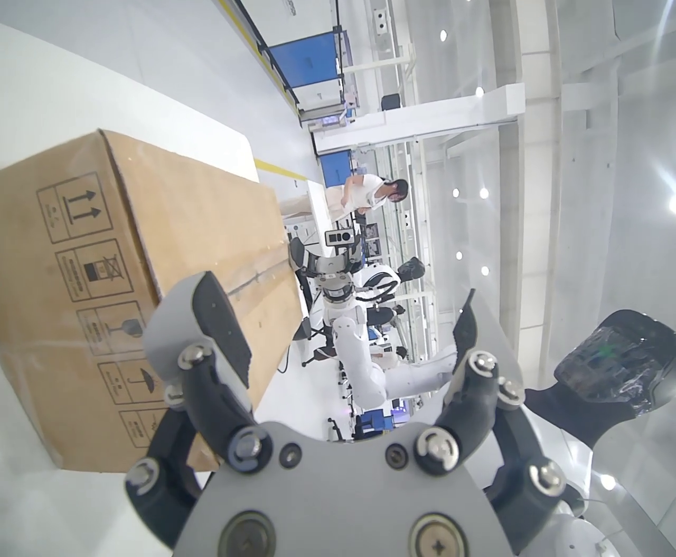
**Check if the point at <236, 103> is closer to camera than the box near <202, 211>.
A) Yes
B) No**
B) No

**Check if the point at <268, 45> is closer to camera than the point at <543, 46>.
A) No
B) Yes**
B) Yes

**Check if the point at <369, 166> is closer to camera than the point at <256, 450>.
A) No
B) Yes**
A) No

**Check if the point at <253, 93> is closer to camera than the point at <91, 96>.
A) Yes
B) No**
B) No

**What is the Euclidean distance between the point at <253, 93> and the box near <202, 211>?
A) 5.2 feet
B) 11.2 feet**
B) 11.2 feet

**In three-dimensional space, how far apart are the point at <543, 46> and the point at <369, 166>?
A) 13.5 feet
B) 19.2 feet
C) 27.2 feet**
A) 13.5 feet

